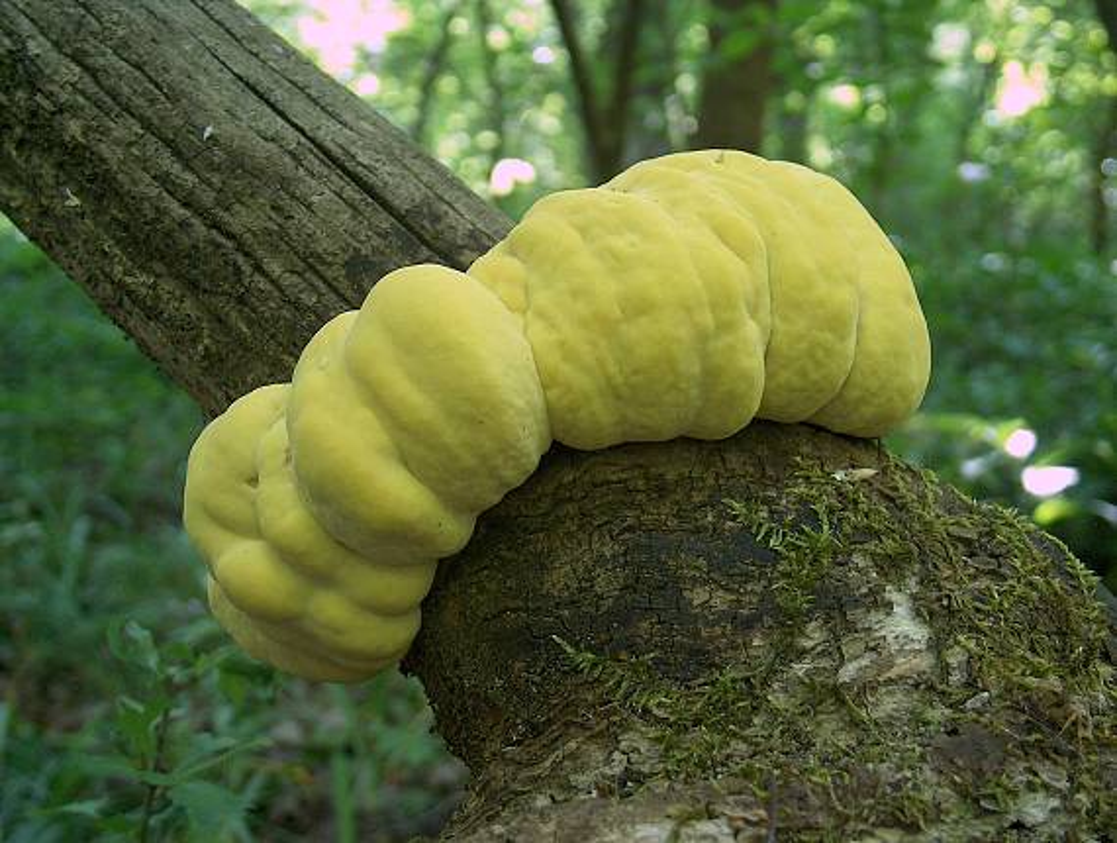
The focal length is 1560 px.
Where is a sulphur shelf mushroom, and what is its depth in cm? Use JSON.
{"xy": [532, 375], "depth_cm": 59.0}
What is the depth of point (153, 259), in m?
0.702
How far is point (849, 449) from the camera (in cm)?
65.2
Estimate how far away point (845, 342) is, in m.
0.625
